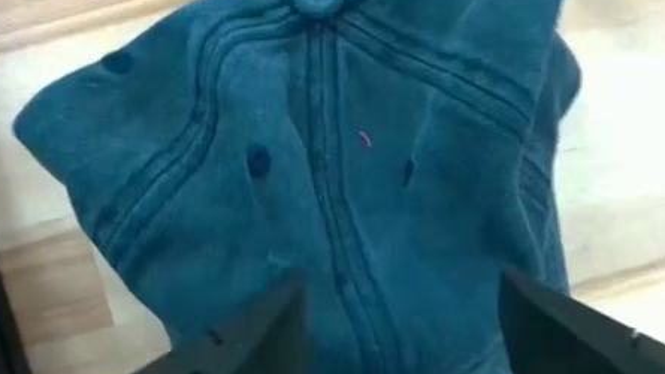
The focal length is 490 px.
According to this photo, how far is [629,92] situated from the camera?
0.646 ft

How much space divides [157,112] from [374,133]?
69mm

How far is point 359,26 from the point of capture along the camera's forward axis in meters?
0.170

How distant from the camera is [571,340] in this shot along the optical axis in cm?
7.1

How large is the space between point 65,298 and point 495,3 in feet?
0.628

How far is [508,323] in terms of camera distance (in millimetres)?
95

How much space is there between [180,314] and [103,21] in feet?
0.397

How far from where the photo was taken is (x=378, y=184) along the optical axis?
15.8 centimetres

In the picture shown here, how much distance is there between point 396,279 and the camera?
146 millimetres

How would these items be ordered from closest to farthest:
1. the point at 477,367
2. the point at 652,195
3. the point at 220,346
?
the point at 220,346
the point at 477,367
the point at 652,195

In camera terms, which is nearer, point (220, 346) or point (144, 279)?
point (220, 346)

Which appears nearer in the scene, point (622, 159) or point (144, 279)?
point (144, 279)

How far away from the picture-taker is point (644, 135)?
0.643 ft

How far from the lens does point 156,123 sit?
0.511ft

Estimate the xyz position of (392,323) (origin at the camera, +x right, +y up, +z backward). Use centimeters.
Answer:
(1.8, -4.0, -14.0)

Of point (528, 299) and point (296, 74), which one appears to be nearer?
point (528, 299)

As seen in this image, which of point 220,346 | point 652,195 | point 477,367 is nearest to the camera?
point 220,346

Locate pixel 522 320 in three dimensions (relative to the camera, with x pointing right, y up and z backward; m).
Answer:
(0.036, -0.025, -0.088)

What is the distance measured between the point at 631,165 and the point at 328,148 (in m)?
0.132

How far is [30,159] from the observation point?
0.194 m

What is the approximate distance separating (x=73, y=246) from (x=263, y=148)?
97 mm

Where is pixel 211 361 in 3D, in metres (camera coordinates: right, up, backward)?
(-0.016, -0.023, -0.065)

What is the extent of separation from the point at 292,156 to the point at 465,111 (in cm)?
5.5
